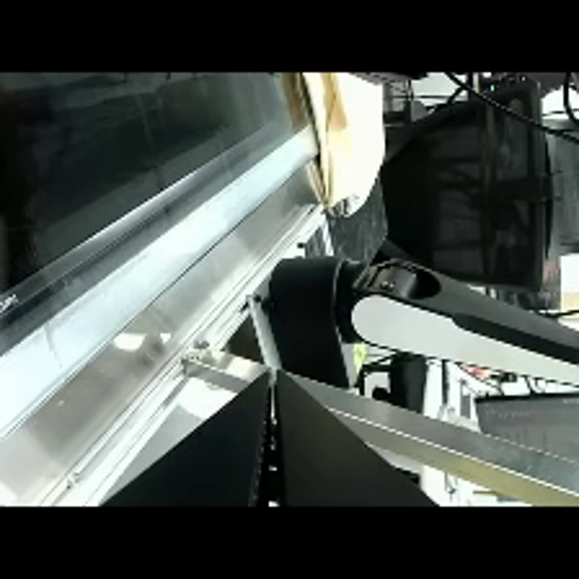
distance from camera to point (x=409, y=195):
163.9cm.
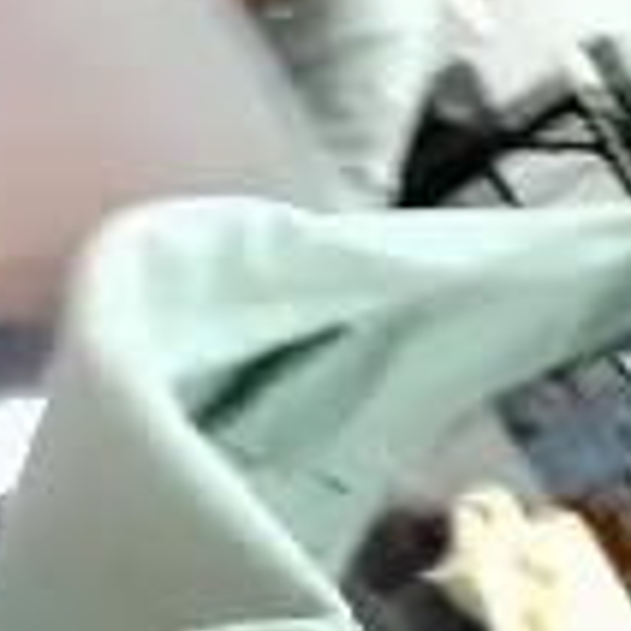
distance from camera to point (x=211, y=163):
104.8cm.
